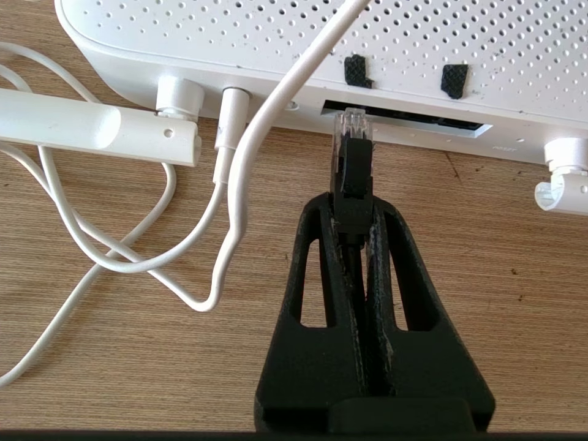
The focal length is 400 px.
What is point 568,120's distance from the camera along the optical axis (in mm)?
129

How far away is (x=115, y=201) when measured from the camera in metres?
0.150

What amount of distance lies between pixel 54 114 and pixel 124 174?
34mm

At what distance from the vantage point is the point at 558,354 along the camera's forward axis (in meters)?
0.152

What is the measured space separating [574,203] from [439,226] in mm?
47

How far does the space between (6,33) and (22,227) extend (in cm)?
7.5

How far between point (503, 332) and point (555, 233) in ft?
0.157

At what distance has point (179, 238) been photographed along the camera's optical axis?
15.0cm

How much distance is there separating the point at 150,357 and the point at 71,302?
33 millimetres

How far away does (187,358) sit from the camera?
0.142m

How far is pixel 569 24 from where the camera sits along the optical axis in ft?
0.432

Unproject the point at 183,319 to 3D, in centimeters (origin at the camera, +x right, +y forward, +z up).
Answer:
(-3.9, 14.4, -3.5)

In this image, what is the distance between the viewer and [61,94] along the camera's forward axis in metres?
0.155

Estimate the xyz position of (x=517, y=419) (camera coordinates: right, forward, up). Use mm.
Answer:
(84, 143, -75)

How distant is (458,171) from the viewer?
16.1 cm

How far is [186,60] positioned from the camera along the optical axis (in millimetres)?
121

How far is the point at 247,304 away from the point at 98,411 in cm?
6.0

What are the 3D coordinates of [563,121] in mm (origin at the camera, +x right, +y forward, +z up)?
(90, 129, 33)
